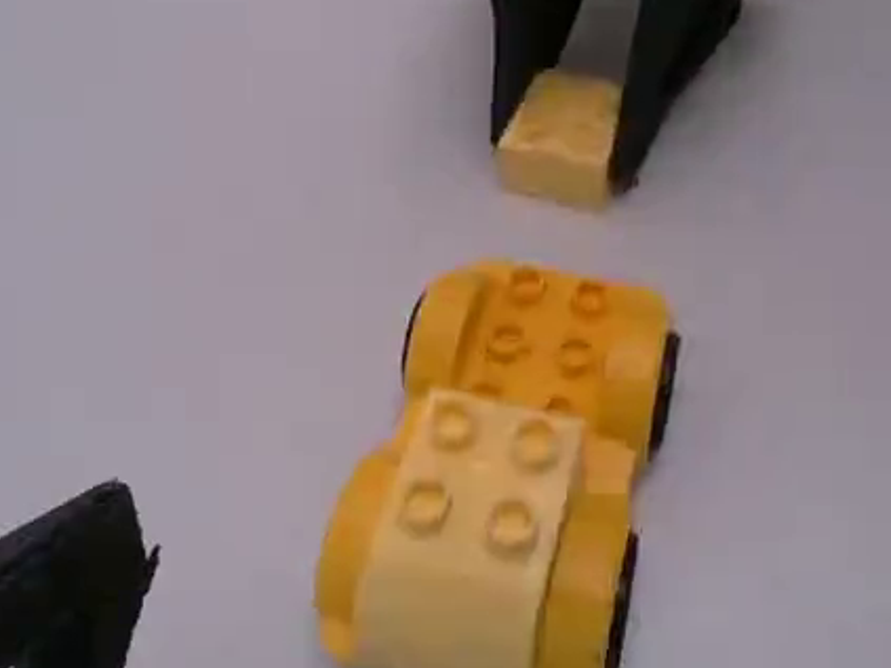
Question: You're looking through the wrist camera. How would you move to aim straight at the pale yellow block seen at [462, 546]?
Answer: left 1 cm, then down 4 cm

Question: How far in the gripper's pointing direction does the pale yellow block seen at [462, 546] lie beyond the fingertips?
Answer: ~4 cm

